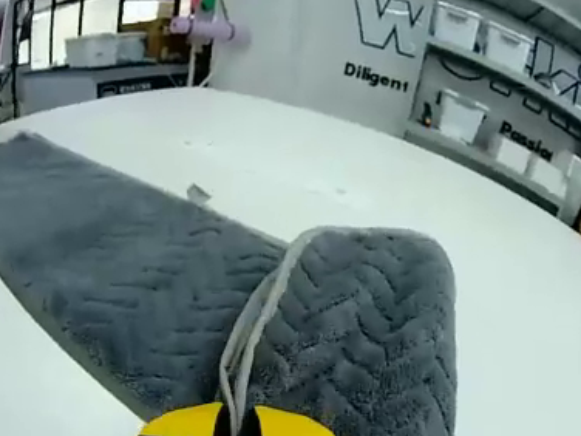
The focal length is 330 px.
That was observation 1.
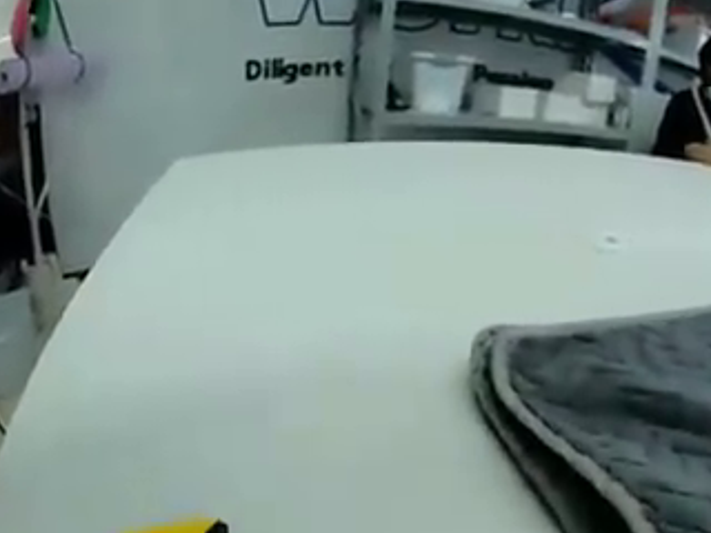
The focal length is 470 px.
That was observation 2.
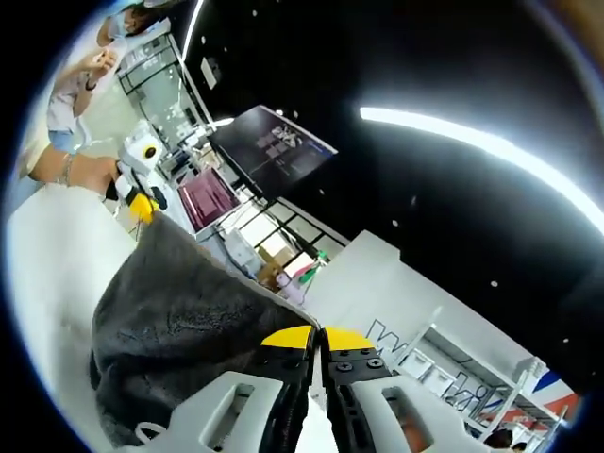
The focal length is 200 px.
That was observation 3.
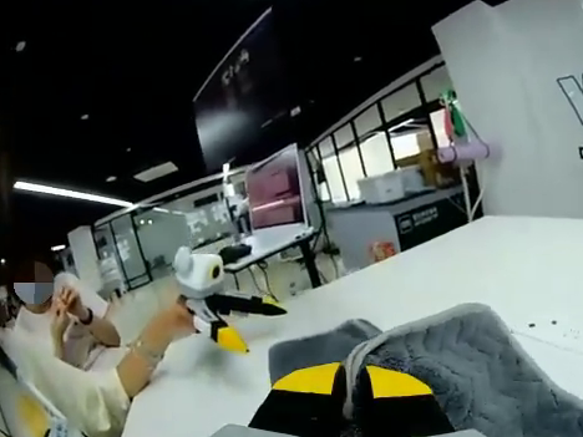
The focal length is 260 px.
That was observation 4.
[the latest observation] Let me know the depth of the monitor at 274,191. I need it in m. 0.841
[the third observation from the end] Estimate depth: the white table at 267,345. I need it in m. 0.265
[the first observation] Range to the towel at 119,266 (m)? 0.195
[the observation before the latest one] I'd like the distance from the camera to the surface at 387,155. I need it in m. 2.168
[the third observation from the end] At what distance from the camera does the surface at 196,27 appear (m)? 2.159
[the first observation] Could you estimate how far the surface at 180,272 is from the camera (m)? 0.201
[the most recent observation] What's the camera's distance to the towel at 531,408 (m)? 0.084
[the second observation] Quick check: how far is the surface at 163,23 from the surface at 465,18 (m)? 1.697
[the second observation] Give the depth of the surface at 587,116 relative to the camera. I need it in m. 2.273
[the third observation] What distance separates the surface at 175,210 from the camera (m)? 0.622
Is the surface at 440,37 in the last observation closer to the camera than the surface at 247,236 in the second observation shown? No.
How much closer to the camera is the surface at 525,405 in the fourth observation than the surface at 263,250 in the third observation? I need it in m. 3.290
